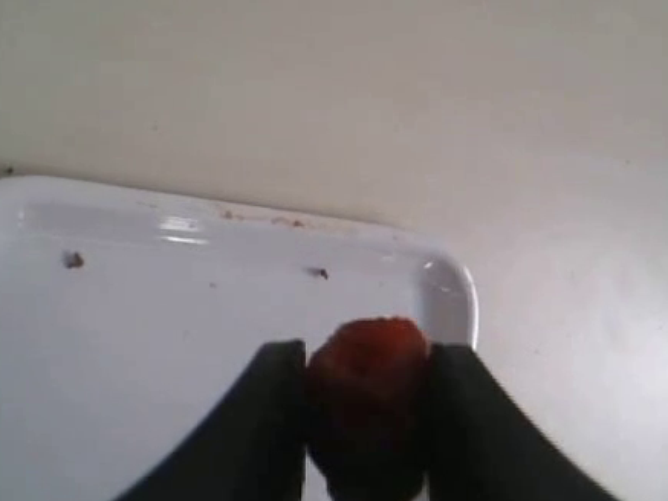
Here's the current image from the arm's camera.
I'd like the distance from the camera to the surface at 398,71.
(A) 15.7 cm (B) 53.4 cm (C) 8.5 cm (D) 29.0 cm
D
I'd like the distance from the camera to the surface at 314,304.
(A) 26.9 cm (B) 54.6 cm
A
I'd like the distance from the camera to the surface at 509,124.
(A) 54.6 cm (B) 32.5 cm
B
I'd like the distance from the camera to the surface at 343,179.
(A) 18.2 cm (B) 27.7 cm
B
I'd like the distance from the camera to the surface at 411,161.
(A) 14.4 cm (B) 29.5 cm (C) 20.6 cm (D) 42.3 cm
B
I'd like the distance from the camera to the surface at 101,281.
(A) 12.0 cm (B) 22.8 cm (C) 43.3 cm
B
